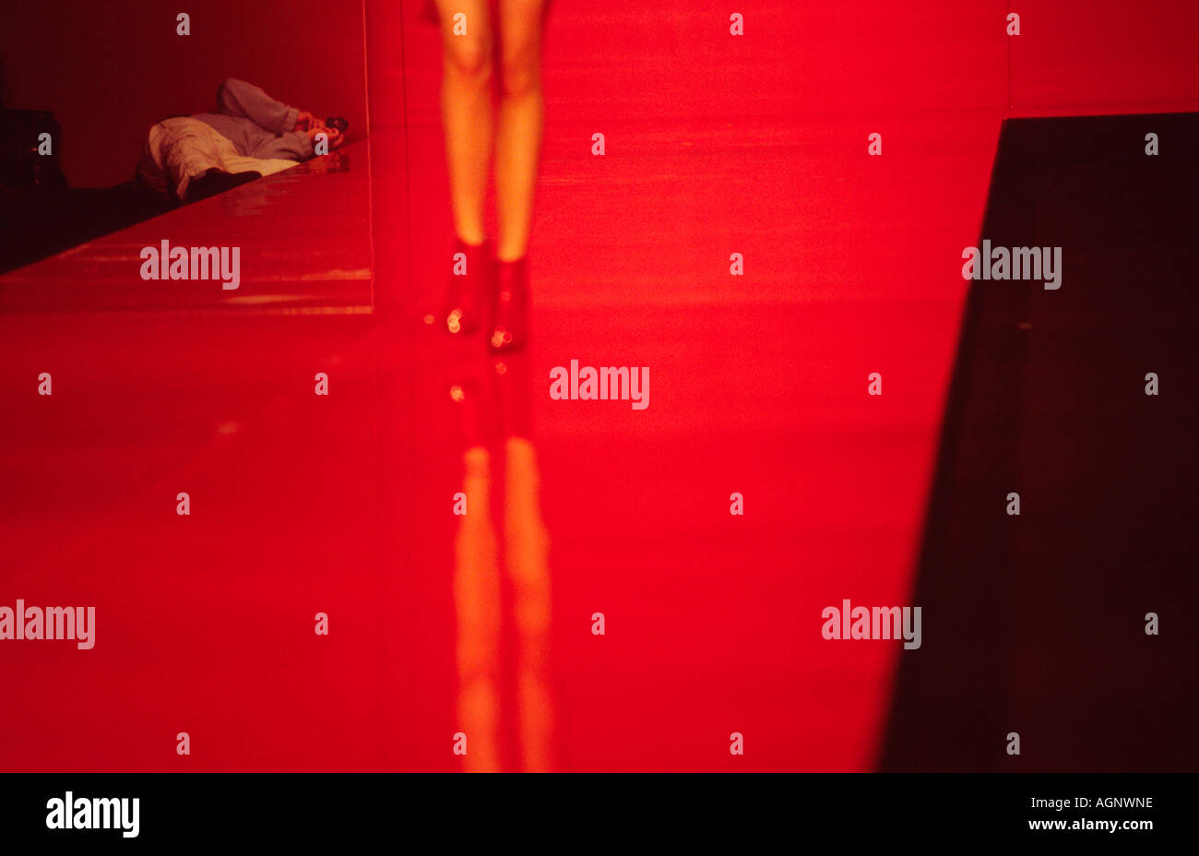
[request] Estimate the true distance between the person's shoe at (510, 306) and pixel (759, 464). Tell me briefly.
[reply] The distance is about 0.9 m.
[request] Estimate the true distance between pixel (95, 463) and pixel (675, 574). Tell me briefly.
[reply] The distance is about 1.0 m.
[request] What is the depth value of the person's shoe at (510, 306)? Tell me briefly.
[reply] The depth is 3.9 m.
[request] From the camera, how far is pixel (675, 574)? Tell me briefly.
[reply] It's about 2.8 m away.
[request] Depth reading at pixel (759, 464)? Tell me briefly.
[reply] Approximately 3.2 m.
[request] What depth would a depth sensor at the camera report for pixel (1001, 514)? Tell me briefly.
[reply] Roughly 2.9 m.
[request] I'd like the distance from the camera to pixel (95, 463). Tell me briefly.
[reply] The camera is 3.2 m from pixel (95, 463).
